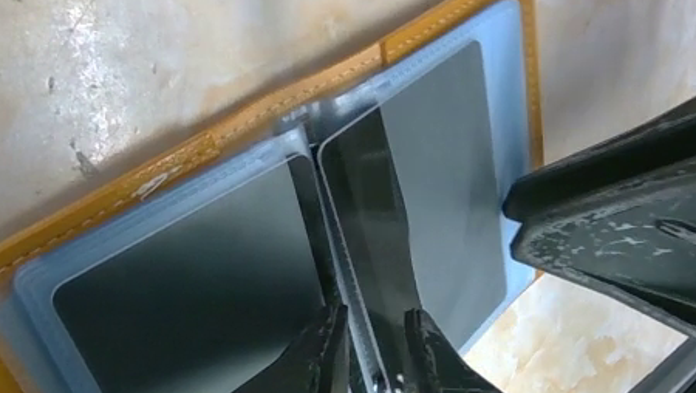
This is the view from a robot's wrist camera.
whats closer to the camera point x=447, y=208 or point x=294, y=112
point x=294, y=112
does point x=10, y=11 exceed 20 cm in distance from the camera
Yes or no?
No
Is point x=399, y=3 nearer the camera than point x=477, y=361 is? Yes or no?
Yes
Range to point x=517, y=344? Measure in centimeters. Number only.
23.4
depth of point x=172, y=280
Measure in centimeters. Number only.
12.4
Distance of point x=399, y=3 relative to point x=517, y=344? Measure in centimeters. Number only.
13.4
What distance is there between point x=172, y=280 and point x=447, y=208? Measure in centimeters. Number only.
8.0
